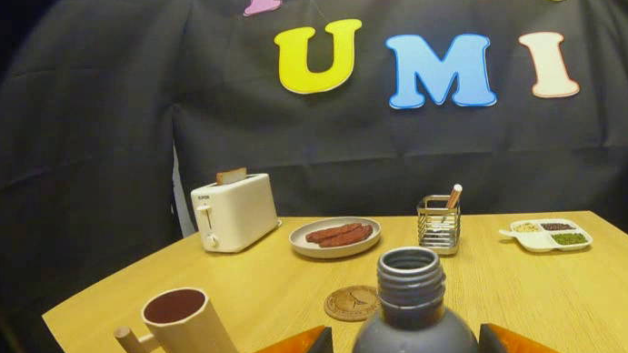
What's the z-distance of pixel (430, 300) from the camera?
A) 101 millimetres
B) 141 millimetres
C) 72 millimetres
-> A
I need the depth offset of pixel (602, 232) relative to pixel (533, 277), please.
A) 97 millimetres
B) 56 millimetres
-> B
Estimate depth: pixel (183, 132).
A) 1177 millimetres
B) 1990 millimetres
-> A
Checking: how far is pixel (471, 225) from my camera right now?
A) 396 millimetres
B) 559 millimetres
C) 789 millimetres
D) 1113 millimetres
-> B
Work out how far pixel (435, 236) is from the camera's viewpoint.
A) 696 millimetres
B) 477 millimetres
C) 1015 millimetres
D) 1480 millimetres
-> B
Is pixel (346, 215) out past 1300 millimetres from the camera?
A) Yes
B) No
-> B
